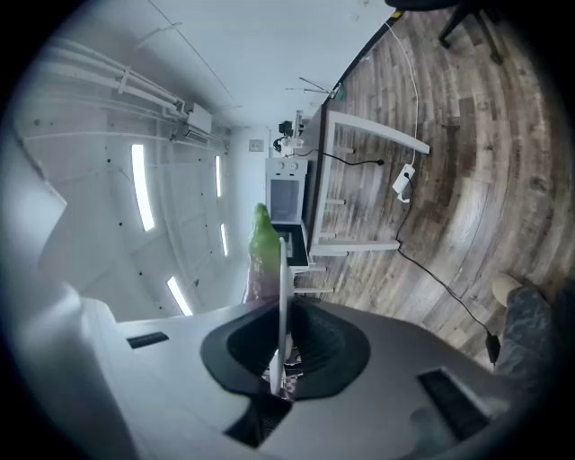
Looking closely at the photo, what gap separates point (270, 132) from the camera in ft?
13.663

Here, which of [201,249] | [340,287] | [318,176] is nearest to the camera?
[318,176]

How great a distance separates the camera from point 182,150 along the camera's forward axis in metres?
2.558

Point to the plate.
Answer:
(284, 289)

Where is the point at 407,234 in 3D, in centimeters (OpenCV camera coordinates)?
(88.6, 5.1, 82.1)

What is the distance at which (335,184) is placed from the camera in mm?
2115

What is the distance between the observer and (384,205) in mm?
1085

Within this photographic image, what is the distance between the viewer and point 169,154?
2100 mm

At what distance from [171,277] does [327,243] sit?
2798 millimetres

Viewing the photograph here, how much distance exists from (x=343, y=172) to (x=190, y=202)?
12.339ft

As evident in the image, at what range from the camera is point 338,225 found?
2.068 metres

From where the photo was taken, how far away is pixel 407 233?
0.821 meters

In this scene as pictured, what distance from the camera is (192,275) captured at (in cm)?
335.1

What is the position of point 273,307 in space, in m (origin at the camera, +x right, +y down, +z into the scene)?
(-0.010, 0.054, 0.084)

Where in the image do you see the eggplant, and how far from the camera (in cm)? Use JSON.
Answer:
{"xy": [260, 248], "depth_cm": 11.3}

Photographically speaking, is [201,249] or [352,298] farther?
[201,249]

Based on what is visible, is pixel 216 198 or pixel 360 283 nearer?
pixel 360 283

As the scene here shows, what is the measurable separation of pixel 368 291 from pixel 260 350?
154.6 centimetres

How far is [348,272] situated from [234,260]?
4778 millimetres
